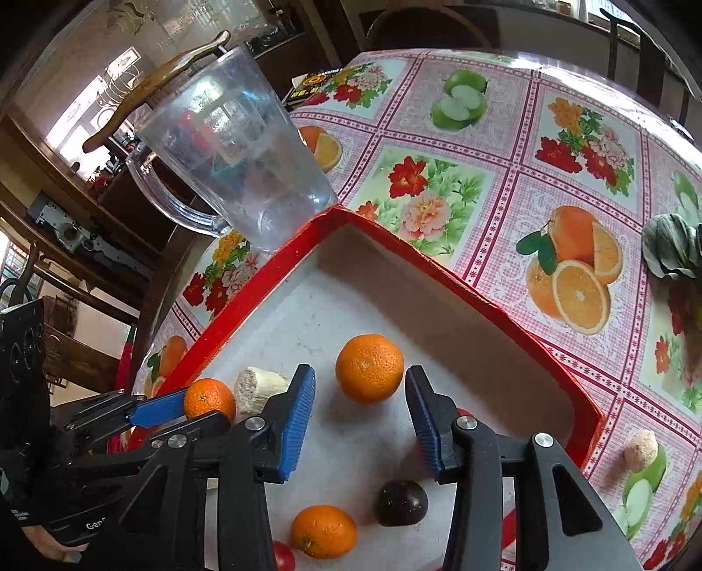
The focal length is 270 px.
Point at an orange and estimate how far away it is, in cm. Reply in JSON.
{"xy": [369, 363], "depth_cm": 12.2}
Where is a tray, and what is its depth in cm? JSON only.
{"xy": [345, 278], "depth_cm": 17.7}
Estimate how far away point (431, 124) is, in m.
0.193
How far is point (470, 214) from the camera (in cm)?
16.9
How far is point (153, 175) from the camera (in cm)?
13.7
